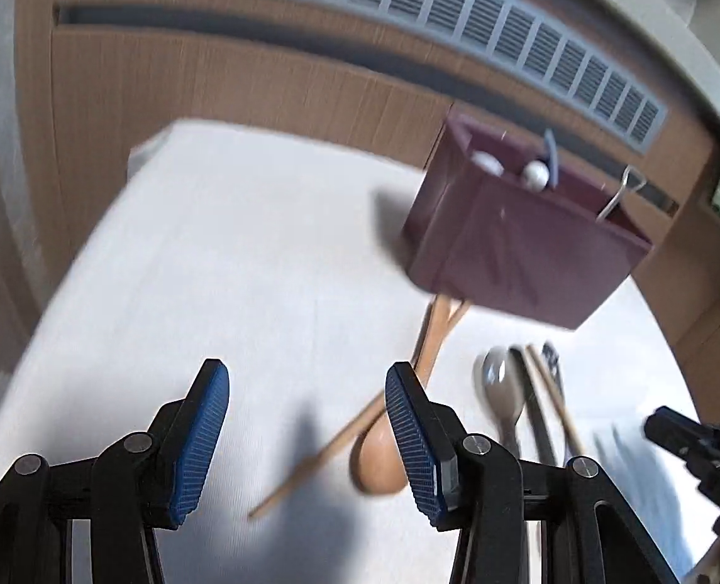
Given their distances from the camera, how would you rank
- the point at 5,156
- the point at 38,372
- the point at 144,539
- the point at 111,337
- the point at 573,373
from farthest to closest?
the point at 5,156
the point at 573,373
the point at 111,337
the point at 38,372
the point at 144,539

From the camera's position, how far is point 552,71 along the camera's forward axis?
0.327 metres

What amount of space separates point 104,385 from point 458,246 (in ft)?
0.714

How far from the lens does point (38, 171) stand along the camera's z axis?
1.166ft

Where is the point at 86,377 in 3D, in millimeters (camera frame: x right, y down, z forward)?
(-129, 44, 149)

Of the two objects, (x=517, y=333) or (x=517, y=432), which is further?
(x=517, y=333)

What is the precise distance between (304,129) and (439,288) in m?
0.221

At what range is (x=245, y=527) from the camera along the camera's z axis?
0.135m

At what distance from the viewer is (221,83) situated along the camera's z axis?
32.4 cm

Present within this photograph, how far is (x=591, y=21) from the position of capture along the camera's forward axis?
282mm

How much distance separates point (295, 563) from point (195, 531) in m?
0.043

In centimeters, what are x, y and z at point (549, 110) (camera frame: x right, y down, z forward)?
(21.9, -19.4, 36.0)

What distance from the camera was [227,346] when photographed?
0.192m

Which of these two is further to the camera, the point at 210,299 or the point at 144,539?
the point at 210,299

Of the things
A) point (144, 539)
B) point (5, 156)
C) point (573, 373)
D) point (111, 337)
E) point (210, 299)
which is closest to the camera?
point (144, 539)

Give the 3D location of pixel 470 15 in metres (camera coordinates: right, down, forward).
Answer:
(0.115, -0.257, 0.289)

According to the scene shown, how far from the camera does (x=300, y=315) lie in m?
0.223

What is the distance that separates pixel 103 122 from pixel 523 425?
0.485 meters

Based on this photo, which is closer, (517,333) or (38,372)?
(38,372)

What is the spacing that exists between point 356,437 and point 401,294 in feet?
0.368

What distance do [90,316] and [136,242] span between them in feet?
0.212

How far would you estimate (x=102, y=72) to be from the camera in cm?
29.0

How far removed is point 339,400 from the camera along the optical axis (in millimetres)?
194
